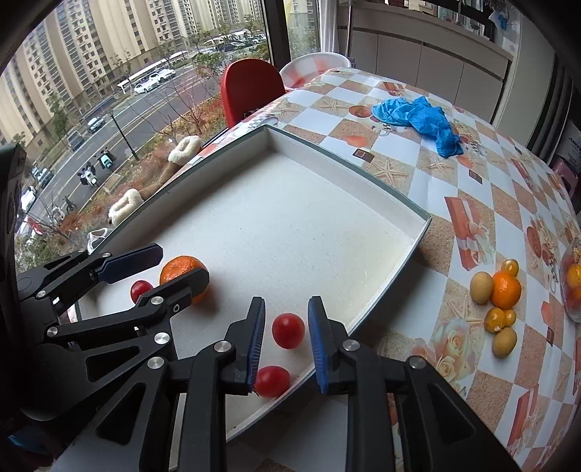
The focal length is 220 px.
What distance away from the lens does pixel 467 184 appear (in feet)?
0.698

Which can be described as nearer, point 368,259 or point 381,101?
point 368,259

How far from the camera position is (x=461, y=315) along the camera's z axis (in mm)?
142

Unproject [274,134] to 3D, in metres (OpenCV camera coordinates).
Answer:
(-0.012, -0.134, 0.238)

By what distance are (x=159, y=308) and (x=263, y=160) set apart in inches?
8.21

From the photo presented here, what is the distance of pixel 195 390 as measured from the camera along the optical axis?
0.052 m

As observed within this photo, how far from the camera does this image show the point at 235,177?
0.788 feet

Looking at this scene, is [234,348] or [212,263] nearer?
[234,348]

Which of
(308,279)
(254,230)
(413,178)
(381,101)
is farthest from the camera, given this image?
(381,101)

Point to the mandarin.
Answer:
(183, 271)

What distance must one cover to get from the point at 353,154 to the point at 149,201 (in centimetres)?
23.9

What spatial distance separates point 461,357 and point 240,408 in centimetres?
17.9

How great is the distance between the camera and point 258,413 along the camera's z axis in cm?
10.4

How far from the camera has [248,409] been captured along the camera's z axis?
12.6 centimetres

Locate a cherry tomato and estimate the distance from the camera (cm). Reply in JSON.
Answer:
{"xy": [288, 330], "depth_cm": 12.9}

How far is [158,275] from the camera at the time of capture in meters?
0.184

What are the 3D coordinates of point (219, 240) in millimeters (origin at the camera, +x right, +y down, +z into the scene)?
(-59, -7, 197)

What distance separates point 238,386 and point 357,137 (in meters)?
0.309

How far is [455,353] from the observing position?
12.8 centimetres
